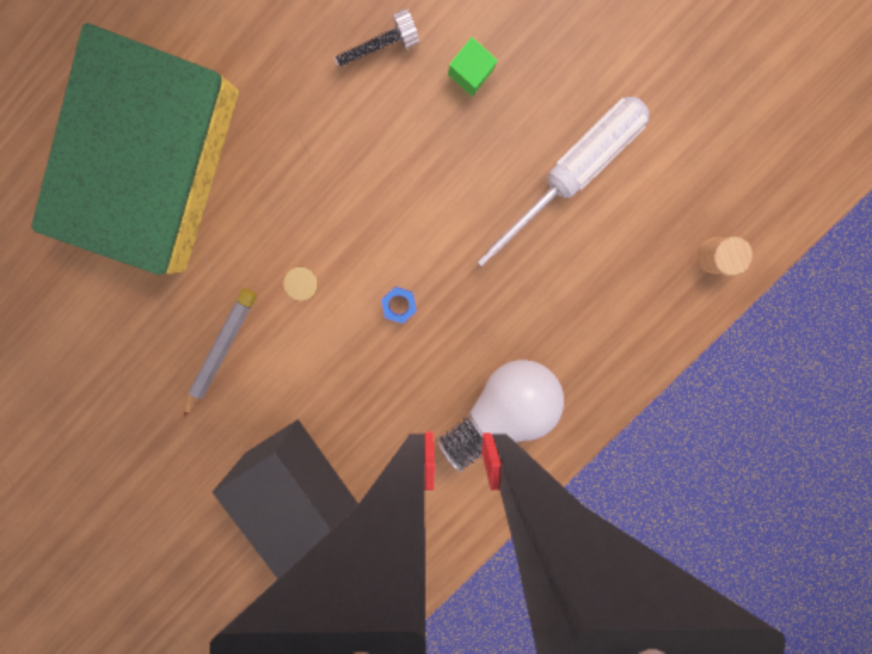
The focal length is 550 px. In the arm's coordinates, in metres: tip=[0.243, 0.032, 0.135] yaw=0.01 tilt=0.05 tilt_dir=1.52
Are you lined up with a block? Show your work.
Block: at (472, 67)
Spot straight below the gripper: (438, 334)
Gap right in the image ≈ 0.016 m
Gap up in the image ≈ 0.152 m
Image right, in the arm's axes = (cos(yaw), sin(yaw)) = (cos(0.01), sin(0.01)) = (1.000, 0.010)
Image up, in the arm's axes = (-sin(yaw), cos(yaw)) = (-0.010, 1.000)
Move = gap right × image right + gap up × image up = 0.016 × (1.000, 0.010) + 0.152 × (-0.010, 1.000) = (0.014, 0.152) m
Goal = tip + move = (0.243, 0.032) + (0.014, 0.152) = (0.257, 0.184) m
Length of the move = √(0.014² + 0.152²) = 0.153 m
Lined up (within 0.02 m)? 0.153 ≥ 0.02, so no
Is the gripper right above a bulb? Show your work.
Bulb: at (508, 409)
Spot straight below the gripper: (438, 334)
Gap right in the image ≈ 0.038 m
Gap up in the image ≈ -0.035 m
Image right, in the arm's axes = (cos(yaw), sin(yaw)) = (cos(0.01), sin(0.01)) = (1.000, 0.010)
Image up, in the arm's axes = (-sin(yaw), cos(yaw)) = (-0.010, 1.000)
Move = gap right × image right + gap up × image up = 0.038 × (1.000, 0.010) + (-0.035) × (-0.010, 1.000) = (0.038, -0.035) m
Goal = tip + move = (0.243, 0.032) + (0.038, -0.035) = (0.281, -0.003) m
Length of the move = √(0.038² + (-0.035)²) = 0.052 m
Lined up (within 0.02 m)? 0.052 ≥ 0.02, so no
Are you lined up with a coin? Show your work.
Coin: at (300, 283)
Spot straight below the gripper: (438, 334)
Gap right in the image ≈ -0.085 m
Gap up in the image ≈ 0.031 m
Image right, in the arm's axes = (cos(yaw), sin(yaw)) = (cos(0.01), sin(0.01)) = (1.000, 0.010)
Image up, in the arm's axes = (-sin(yaw), cos(yaw)) = (-0.010, 1.000)
Move = gap right × image right + gap up × image up = -0.085 × (1.000, 0.010) + 0.031 × (-0.010, 1.000) = (-0.085, 0.030) m
Goal = tip + move = (0.243, 0.032) + (-0.085, 0.030) = (0.158, 0.062) m
Length of the move = √((-0.085)² + 0.030²) = 0.090 m
Lined up (within 0.02 m)? 0.090 ≥ 0.02, so no
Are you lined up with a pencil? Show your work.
Pencil: at (220, 348)
Spot straight below the gripper: (438, 334)
Gap right in the image ≈ -0.132 m
Gap up in the image ≈ -0.009 m
Image right, in the arm's axes = (cos(yaw), sin(yaw)) = (cos(0.01), sin(0.01)) = (1.000, 0.010)
Image up, in the arm's axes = (-sin(yaw), cos(yaw)) = (-0.010, 1.000)
Move = gap right × image right + gap up × image up = -0.132 × (1.000, 0.010) + (-0.009) × (-0.010, 1.000) = (-0.132, -0.010) m
Goal = tip + move = (0.243, 0.032) + (-0.132, -0.010) = (0.111, 0.022) m
Length of the move = √((-0.132)² + (-0.010)²) = 0.132 m
Lined up (within 0.02 m)? 0.132 ≥ 0.02, so no
